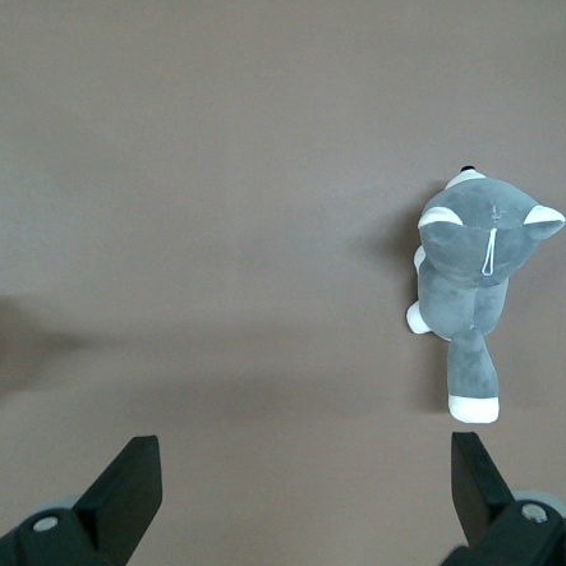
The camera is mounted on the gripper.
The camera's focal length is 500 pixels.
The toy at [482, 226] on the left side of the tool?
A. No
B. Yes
A
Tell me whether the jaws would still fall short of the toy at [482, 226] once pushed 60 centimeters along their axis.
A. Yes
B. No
B
